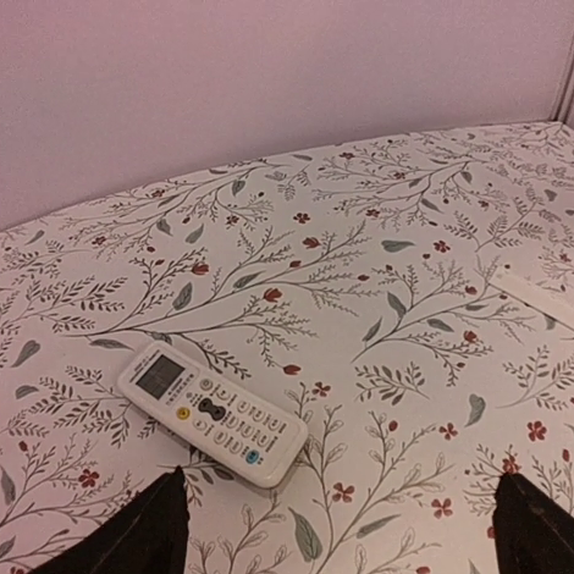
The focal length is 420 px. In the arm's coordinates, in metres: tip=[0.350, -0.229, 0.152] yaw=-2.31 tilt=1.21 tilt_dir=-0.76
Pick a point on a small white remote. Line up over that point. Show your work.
Small white remote: at (241, 430)
Going straight down, the gripper lands at: (321, 562)
Gap right in the picture ≈ -0.050 m
Gap up in the picture ≈ 0.073 m
Picture right, in the arm's axes = (cos(yaw), sin(yaw)) = (cos(-2.31), sin(-2.31)) = (-0.674, -0.739)
Picture up, in the arm's axes = (-sin(yaw), cos(yaw)) = (0.739, -0.674)
Move = gap right * picture right + gap up * picture up = -0.050 * (-0.674, -0.739) + 0.073 * (0.739, -0.674) = (0.088, -0.012) m
Target = tip + move = (0.350, -0.229) + (0.088, -0.012) = (0.438, -0.241) m
Length of the move = sqrt(0.088^2 + (-0.012)^2) = 0.089 m
Lined up before the move (within 0.02 m)? 0.089 >= 0.02, so no
